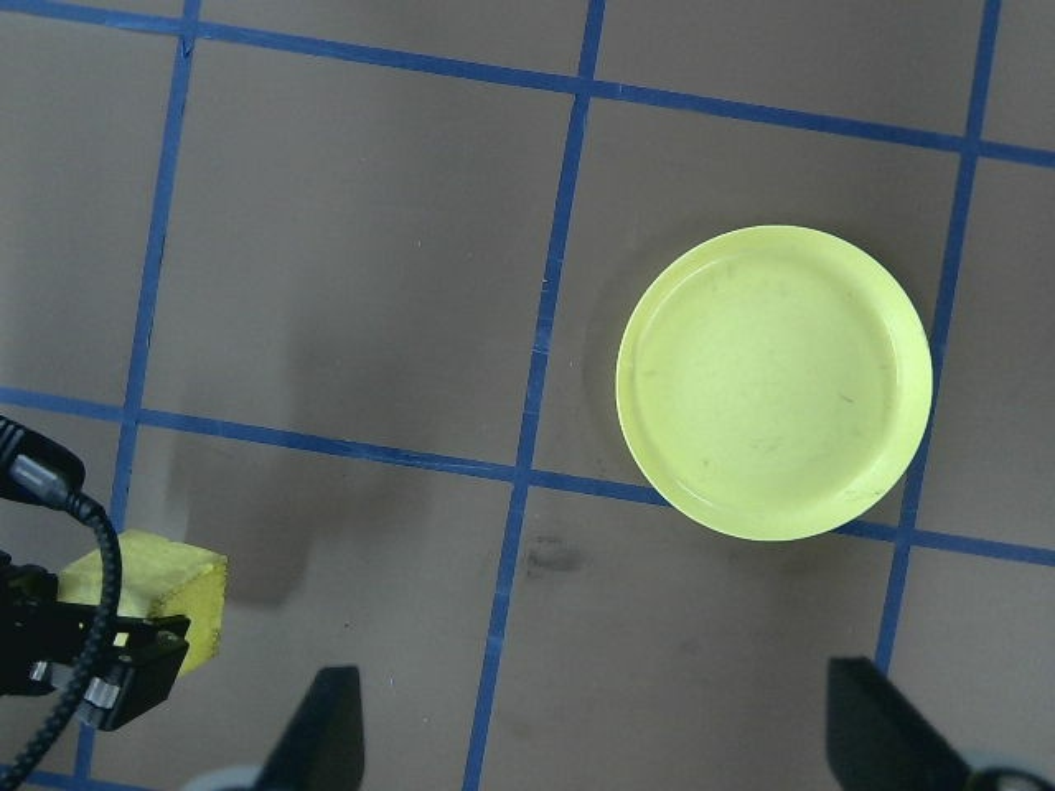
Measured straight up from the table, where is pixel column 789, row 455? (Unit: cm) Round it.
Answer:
It's 0 cm up.
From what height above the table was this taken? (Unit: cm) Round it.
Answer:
It's 46 cm up.
